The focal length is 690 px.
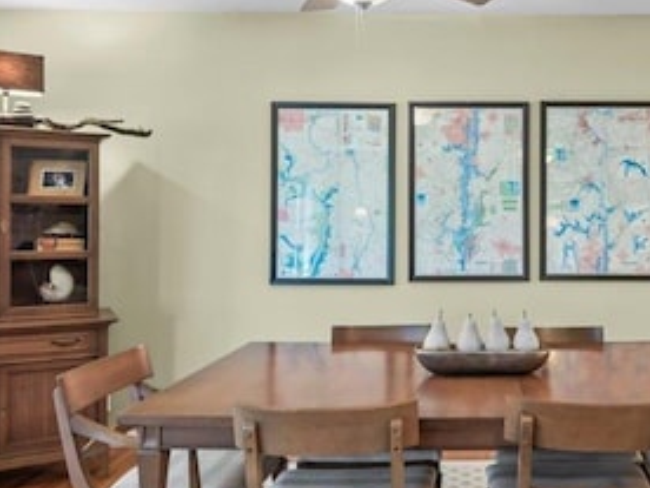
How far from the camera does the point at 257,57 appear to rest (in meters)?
3.89

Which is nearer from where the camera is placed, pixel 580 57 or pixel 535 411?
pixel 535 411

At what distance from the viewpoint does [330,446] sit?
1.66 meters

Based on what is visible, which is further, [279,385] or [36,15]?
[36,15]

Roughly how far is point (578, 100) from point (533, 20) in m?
0.50

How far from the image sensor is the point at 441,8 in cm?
357

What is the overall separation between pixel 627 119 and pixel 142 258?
271 cm

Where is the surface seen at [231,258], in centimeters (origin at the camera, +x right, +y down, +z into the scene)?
(-46, 8, 392)

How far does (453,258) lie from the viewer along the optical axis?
367 centimetres

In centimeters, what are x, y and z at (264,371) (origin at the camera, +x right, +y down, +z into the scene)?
(-18, 42, 237)

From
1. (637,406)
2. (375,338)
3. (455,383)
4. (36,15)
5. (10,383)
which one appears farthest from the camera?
(36,15)

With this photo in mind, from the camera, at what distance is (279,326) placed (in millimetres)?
3872

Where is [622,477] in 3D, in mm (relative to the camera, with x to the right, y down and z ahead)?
(901, 709, 1974)

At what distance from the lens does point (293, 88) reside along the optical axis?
3.84m

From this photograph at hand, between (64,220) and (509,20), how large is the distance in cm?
248

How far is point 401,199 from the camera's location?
372 centimetres

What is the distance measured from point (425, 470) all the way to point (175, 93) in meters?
2.62

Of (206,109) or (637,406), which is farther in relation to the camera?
(206,109)

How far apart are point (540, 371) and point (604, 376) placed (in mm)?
209

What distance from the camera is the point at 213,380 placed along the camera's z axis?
7.42ft

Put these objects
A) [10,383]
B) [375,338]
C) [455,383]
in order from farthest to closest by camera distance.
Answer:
[10,383], [375,338], [455,383]

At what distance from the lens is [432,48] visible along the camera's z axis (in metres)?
3.69

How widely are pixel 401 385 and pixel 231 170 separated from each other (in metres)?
2.11
